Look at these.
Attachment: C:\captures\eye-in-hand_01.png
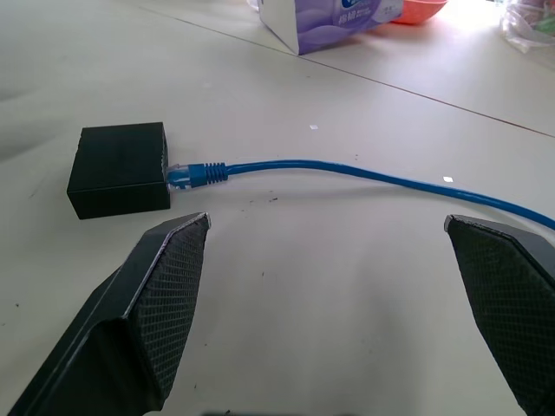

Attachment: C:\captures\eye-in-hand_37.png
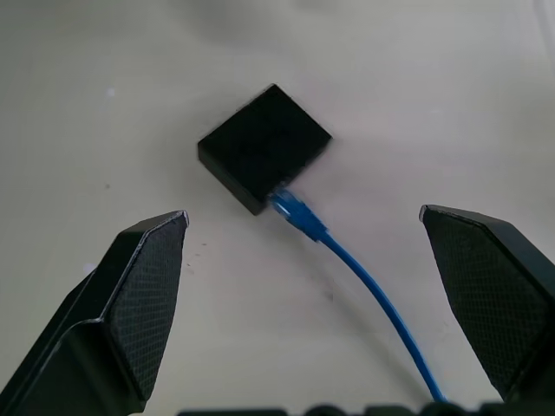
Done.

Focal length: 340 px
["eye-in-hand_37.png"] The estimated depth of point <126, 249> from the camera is 7.2 cm.
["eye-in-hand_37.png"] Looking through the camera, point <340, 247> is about 17.4 cm away.
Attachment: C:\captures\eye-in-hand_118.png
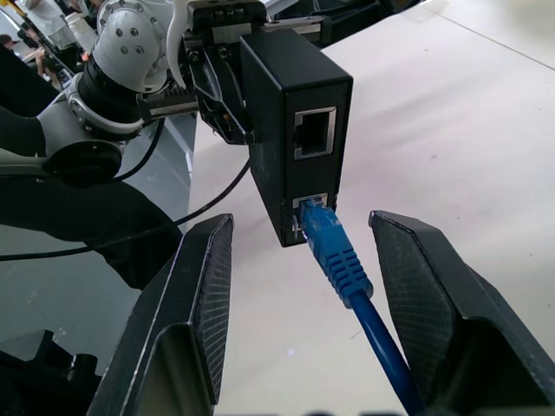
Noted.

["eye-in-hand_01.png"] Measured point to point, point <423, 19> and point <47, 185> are 39.9 cm apart.
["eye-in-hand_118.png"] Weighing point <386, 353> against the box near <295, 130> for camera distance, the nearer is point <386, 353>.
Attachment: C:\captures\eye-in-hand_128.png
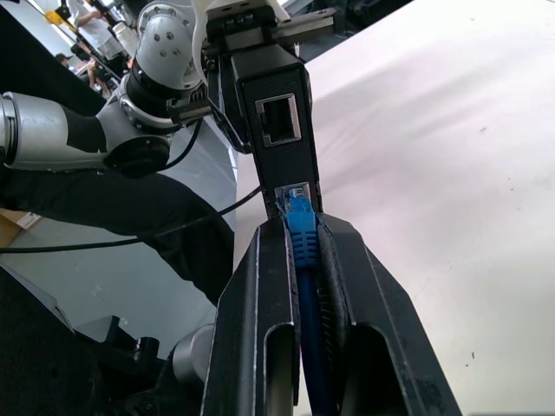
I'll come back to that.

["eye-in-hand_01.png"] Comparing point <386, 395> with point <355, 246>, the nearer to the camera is point <386, 395>.
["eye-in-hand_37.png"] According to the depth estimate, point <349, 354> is 16.1 cm from the camera.
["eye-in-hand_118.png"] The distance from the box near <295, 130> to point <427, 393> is 7.2 cm.
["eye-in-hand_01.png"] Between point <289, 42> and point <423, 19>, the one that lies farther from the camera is point <423, 19>.
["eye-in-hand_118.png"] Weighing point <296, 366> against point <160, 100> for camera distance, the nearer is point <160, 100>.
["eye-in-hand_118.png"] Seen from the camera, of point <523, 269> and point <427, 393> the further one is point <523, 269>.
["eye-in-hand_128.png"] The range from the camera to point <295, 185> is 11.5 cm.
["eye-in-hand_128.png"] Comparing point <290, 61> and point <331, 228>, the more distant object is point <290, 61>.
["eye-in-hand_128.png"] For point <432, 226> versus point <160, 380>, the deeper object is point <160, 380>.
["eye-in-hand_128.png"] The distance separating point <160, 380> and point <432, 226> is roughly 36.9 cm.
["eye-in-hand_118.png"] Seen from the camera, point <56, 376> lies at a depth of 49.6 cm.
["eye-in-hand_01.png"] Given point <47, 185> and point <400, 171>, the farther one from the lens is point <400, 171>.
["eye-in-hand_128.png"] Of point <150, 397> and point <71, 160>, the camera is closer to point <71, 160>.
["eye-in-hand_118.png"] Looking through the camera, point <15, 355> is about 53.6 cm away.
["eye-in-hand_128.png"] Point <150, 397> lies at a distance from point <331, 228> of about 41.8 cm.
